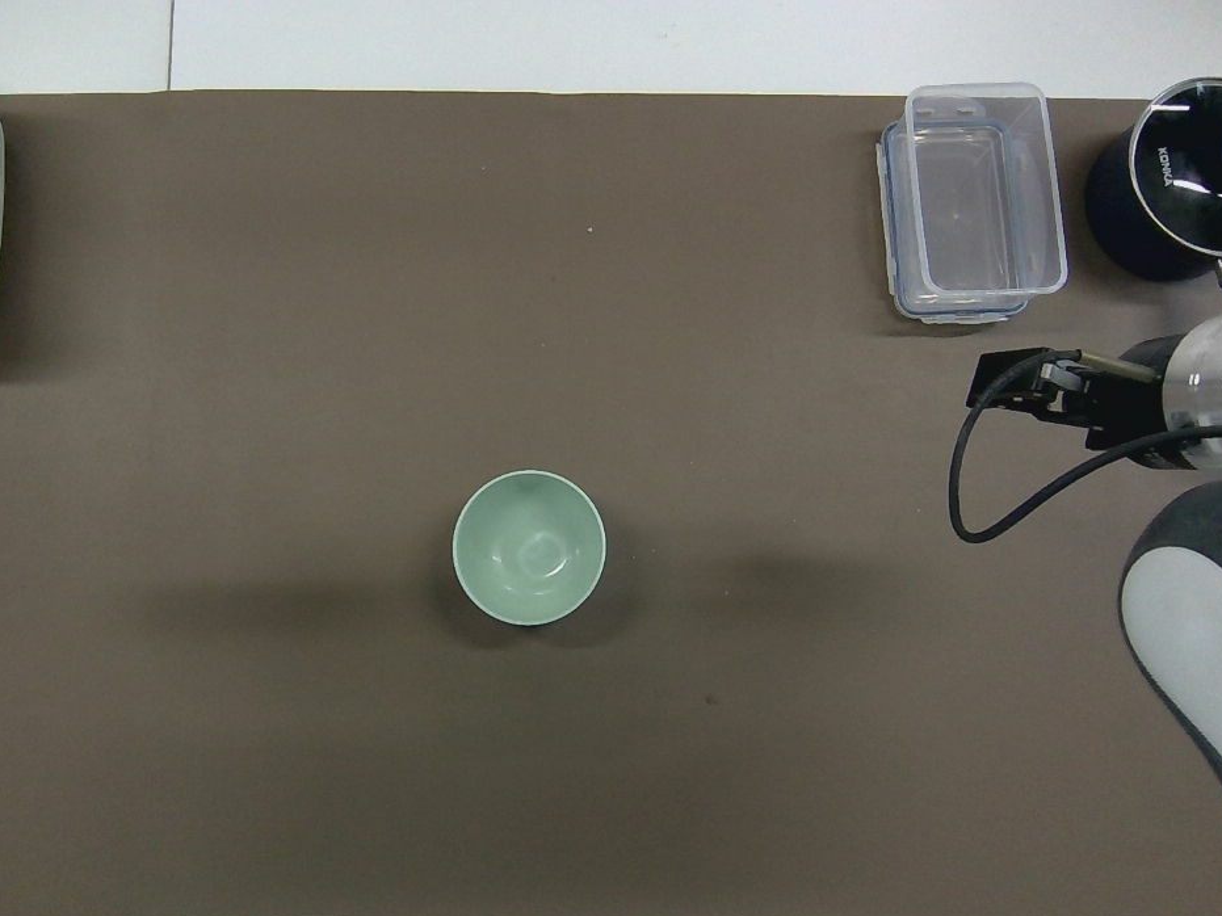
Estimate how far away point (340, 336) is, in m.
0.877
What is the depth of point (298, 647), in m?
0.841
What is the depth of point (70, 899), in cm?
81.1
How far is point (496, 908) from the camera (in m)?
0.812
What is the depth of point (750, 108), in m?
0.896
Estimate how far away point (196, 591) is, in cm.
84.3
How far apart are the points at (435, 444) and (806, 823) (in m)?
0.490
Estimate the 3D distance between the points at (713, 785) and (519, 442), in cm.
36.6
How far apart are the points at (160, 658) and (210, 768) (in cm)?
11.2
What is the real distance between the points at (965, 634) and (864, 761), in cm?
15.3
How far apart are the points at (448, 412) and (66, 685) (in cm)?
43.7
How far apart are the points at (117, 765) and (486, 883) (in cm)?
35.2
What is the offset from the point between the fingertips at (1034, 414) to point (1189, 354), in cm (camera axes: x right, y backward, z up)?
-2.5, 18.6, 1.7
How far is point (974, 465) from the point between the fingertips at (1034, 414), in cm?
23.5
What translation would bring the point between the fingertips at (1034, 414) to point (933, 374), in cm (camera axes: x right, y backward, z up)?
3.5, -24.4, 5.4
